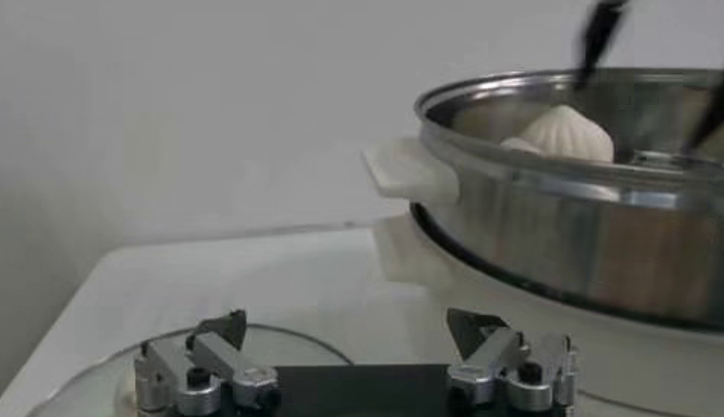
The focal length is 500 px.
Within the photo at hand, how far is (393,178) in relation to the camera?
0.30 meters

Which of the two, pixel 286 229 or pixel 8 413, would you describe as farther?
pixel 286 229

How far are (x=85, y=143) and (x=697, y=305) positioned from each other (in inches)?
24.90

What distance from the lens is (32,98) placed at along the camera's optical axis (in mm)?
573

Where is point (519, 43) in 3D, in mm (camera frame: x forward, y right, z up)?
(622, 191, 201)

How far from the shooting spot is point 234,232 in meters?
0.67

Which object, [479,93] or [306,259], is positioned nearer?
[479,93]

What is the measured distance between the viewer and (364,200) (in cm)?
68.1

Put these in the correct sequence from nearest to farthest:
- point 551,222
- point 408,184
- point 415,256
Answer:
1. point 551,222
2. point 408,184
3. point 415,256

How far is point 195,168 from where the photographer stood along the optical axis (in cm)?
63.4

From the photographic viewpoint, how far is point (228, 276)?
0.57 meters

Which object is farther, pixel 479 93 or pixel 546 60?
pixel 546 60

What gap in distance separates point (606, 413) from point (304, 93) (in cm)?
46.7

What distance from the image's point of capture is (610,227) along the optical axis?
0.754 ft

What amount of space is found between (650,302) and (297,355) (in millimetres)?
287

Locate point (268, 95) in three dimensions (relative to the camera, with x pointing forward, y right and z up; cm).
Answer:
(60.9, -11.7, 14.0)

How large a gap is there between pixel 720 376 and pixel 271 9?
0.52 m

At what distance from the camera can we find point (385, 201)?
68.4 cm

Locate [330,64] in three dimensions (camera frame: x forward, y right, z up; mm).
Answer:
(605, -39, 175)

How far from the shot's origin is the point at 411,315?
19.51 inches

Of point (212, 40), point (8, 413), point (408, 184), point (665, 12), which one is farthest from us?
point (665, 12)

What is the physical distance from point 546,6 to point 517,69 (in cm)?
7.7

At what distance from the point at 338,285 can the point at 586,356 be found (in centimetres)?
31.9
